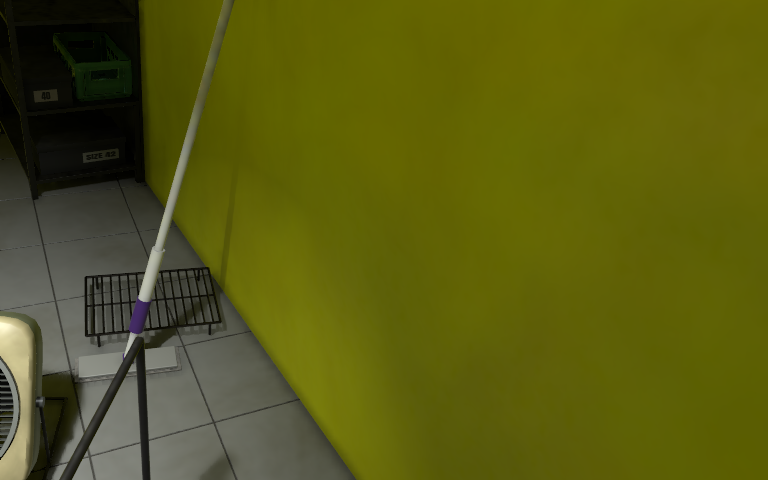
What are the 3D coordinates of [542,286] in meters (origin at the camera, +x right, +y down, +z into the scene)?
(0.239, 0.070, 1.049)

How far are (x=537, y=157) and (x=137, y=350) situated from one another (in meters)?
0.734

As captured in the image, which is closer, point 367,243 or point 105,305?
point 367,243

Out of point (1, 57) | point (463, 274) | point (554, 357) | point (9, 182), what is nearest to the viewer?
point (554, 357)

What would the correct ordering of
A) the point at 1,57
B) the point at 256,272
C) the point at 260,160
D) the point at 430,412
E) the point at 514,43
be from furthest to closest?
the point at 1,57 → the point at 256,272 → the point at 260,160 → the point at 430,412 → the point at 514,43

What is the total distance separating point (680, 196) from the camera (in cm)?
83.0

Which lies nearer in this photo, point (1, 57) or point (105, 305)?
point (105, 305)

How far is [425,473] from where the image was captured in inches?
56.68

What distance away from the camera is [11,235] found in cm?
227.8

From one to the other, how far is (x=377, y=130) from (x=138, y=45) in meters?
1.408

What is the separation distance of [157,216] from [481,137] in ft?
5.598

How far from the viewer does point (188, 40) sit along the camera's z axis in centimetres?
201.2

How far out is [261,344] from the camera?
2.043 metres

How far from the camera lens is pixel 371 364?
1.530m

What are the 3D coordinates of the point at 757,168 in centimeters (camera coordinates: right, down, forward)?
(40.1, -7.7, 74.8)

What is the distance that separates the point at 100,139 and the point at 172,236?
0.465 metres

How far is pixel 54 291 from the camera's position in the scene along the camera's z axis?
209.3cm

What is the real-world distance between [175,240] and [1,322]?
3.230 feet

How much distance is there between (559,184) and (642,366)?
0.886 ft

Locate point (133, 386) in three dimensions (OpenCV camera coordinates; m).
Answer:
(-0.662, 0.387, 1.842)

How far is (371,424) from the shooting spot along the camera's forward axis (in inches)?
62.53

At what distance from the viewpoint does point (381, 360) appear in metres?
1.490

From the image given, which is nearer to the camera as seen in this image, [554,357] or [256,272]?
[554,357]
